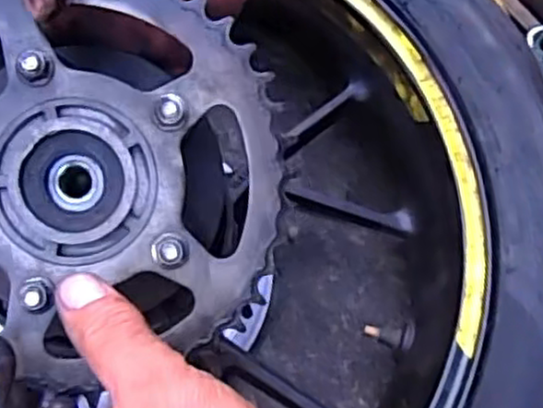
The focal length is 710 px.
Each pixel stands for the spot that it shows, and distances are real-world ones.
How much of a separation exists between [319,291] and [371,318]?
0.044 m

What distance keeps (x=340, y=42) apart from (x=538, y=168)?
0.157 m

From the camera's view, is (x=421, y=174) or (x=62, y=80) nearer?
(x=62, y=80)

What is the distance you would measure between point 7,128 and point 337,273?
0.947ft

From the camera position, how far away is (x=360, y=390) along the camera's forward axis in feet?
1.666

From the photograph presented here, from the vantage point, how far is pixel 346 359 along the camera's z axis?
1.691ft

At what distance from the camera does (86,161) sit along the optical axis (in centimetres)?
33.2

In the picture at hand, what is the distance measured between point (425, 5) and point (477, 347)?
8.53 inches

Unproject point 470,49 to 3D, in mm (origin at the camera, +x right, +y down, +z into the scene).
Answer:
(122, -95, 447)

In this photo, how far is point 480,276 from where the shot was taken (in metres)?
0.410

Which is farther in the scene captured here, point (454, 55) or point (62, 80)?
point (454, 55)

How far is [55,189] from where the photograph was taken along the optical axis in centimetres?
32.9

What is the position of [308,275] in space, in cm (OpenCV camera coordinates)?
(2.7, 5.4, 53.2)

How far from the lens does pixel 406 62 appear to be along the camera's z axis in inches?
18.10

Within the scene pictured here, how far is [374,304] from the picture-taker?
1.746 feet

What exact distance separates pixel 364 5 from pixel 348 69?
0.151 ft

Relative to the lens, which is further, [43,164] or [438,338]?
[438,338]

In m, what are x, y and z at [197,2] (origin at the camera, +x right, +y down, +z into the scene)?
(-0.035, -0.094, 0.332)

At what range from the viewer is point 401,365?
0.436 m

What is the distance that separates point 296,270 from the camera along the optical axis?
531mm

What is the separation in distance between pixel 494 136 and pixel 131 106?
226 mm

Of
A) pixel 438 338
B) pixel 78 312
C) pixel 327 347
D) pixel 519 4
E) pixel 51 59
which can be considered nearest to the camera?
pixel 78 312

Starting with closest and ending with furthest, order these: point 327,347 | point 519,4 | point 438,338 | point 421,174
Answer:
point 438,338, point 421,174, point 327,347, point 519,4
